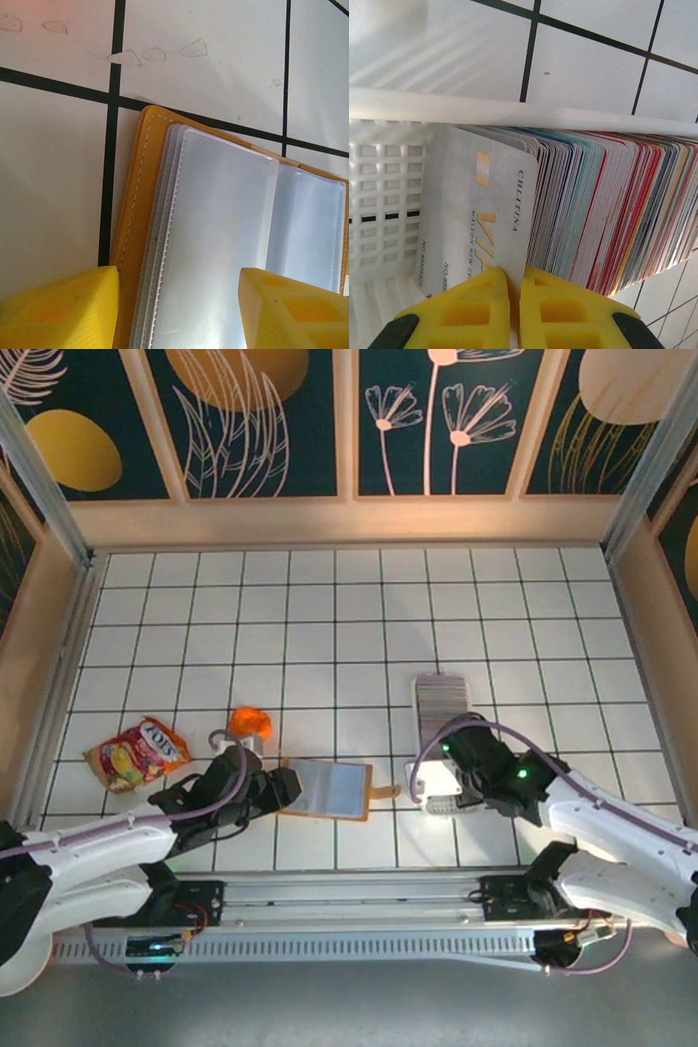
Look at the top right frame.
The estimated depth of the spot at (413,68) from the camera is 11.5 cm.
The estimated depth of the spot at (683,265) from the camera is 37.9 cm.
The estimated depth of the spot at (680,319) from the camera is 45.2 cm.
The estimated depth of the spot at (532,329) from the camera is 5.7 cm.
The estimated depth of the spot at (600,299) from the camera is 6.9 cm.
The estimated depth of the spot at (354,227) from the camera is 12.0 cm.
